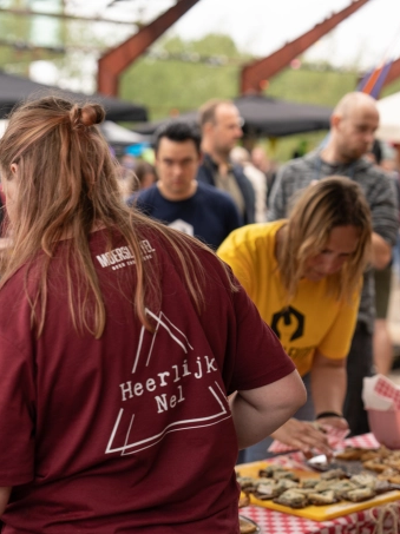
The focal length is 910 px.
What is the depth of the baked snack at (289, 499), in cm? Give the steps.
Opposite edges: (276, 497), (306, 506)
Physical span ≈ 8.1 cm
Span in the image = √((306 − 276)² + (506 − 497)²) = 31 px
Depth = focal length × physical span / span in the image = 910 × 8.1 / 31 = 237.8 cm
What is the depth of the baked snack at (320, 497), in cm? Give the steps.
Opposite edges: (308, 499), (336, 496)
Physical span ≈ 7.3 cm
Span in the image = √((336 − 308)² + (499 − 496)²) = 28 px
Depth = focal length × physical span / span in the image = 910 × 7.3 / 28 = 237.2 cm
